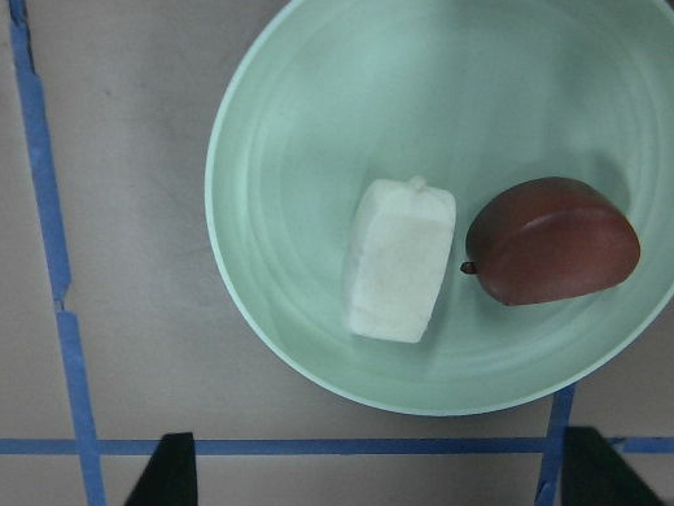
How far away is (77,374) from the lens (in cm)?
29.4

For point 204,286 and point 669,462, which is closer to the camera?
point 204,286

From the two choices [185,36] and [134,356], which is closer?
[185,36]

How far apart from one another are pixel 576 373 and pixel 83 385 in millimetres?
231

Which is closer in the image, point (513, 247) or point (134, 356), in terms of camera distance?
point (513, 247)

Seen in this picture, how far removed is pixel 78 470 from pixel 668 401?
305 mm

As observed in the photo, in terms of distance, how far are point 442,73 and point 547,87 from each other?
1.69 inches

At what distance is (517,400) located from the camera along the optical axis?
27.0 cm

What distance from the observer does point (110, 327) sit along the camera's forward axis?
284 millimetres

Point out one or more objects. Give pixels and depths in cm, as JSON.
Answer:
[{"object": "brown bun", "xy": [554, 241], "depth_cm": 22.8}, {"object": "white bun", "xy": [401, 258], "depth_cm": 22.3}]

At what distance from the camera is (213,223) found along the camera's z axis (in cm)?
23.3

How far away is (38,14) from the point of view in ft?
0.750

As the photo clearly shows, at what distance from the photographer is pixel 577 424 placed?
12.32 inches

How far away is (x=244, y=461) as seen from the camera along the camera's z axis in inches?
12.49

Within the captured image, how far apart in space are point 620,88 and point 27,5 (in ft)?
0.768

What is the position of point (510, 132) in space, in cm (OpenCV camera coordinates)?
(7.1, -5.0, 24.8)

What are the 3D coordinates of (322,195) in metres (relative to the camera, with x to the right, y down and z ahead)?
(-0.006, -0.025, 0.256)

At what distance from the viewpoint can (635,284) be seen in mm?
260
